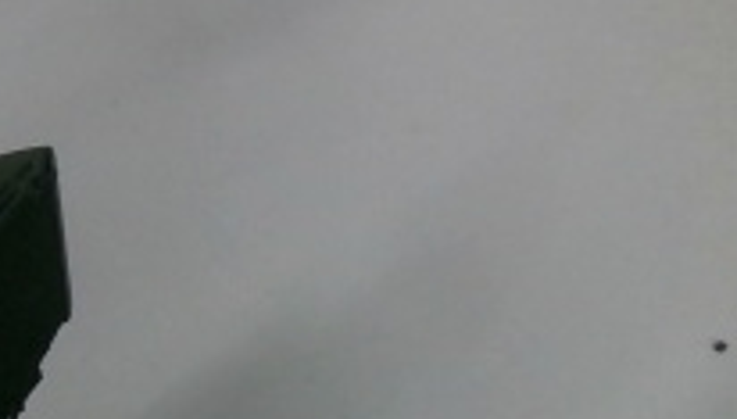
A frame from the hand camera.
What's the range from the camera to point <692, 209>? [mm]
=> Approximately 176 mm.
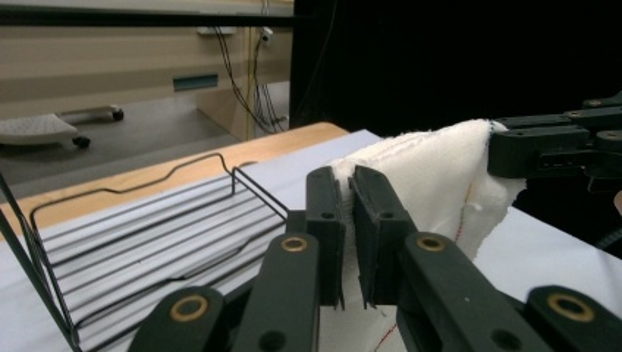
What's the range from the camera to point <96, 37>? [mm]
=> Approximately 1125 mm.
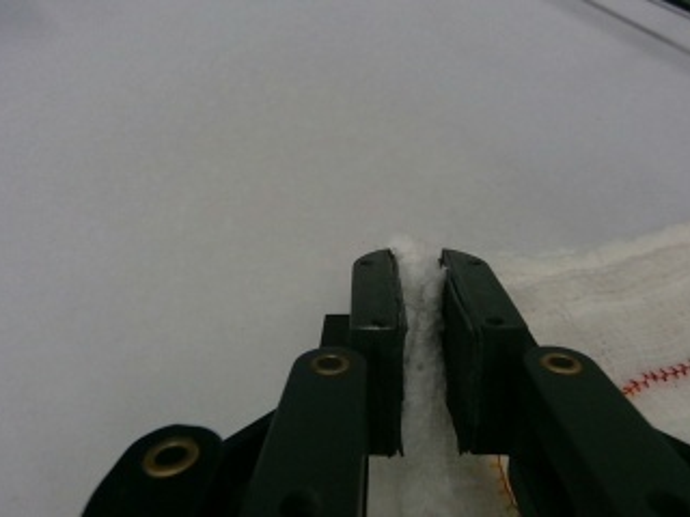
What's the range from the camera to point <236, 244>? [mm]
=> Approximately 153 mm.
